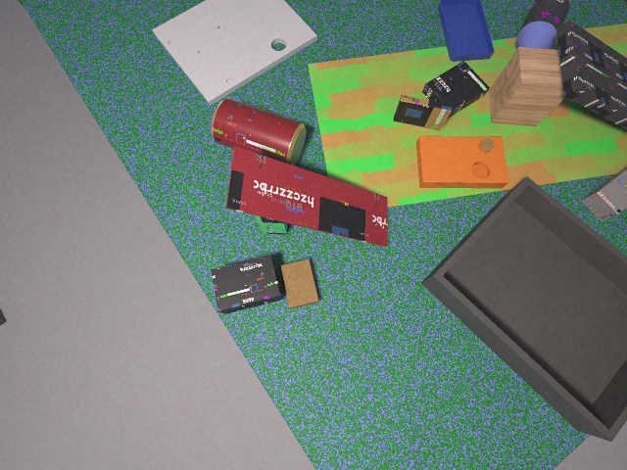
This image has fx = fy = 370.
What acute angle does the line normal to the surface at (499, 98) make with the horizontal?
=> ~0°
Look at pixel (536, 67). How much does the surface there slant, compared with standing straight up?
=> ~90°
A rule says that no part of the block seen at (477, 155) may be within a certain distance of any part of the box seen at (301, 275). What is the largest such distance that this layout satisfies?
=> ~19.6 cm
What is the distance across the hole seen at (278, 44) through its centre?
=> ~2.6 cm
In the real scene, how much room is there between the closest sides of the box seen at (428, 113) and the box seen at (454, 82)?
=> ~1.4 cm
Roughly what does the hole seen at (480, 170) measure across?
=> ~2.7 cm
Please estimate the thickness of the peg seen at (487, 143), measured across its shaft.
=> ~1.9 cm
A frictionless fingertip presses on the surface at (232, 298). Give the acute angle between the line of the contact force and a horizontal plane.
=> ~90°
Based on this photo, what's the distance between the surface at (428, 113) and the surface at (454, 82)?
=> ~8.4 cm
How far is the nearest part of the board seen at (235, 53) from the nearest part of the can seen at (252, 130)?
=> ~4.4 cm
